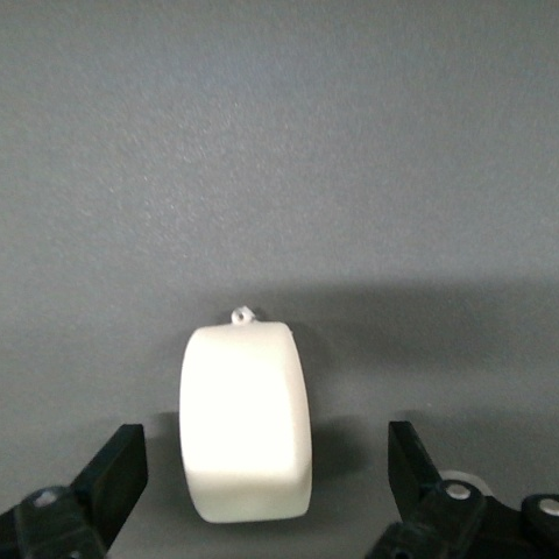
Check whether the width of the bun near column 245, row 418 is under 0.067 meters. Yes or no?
Yes
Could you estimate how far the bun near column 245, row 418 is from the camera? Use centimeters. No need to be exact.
It's about 12 centimeters away.
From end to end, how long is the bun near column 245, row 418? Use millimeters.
65 millimeters end to end.
